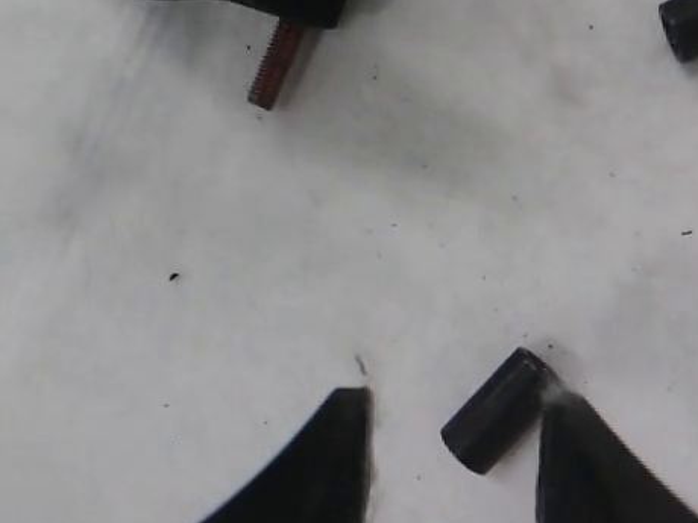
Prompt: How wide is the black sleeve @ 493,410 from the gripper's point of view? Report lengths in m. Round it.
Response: 0.02 m

